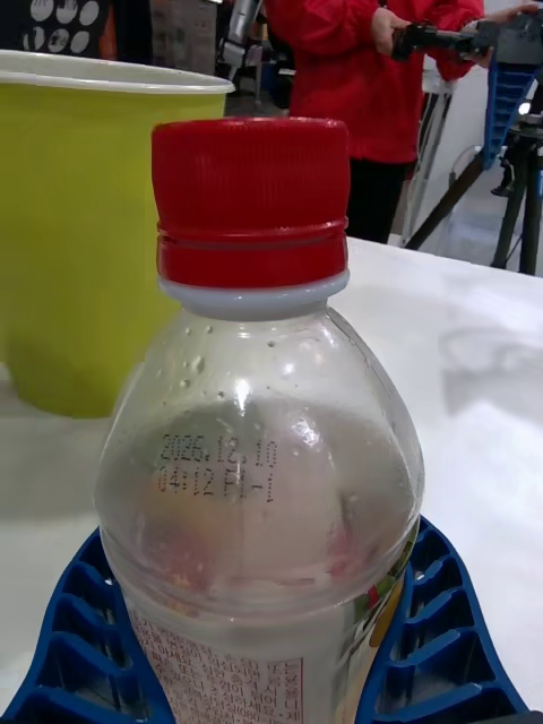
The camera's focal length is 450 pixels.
pixel of the green bin: x=74, y=236
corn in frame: No
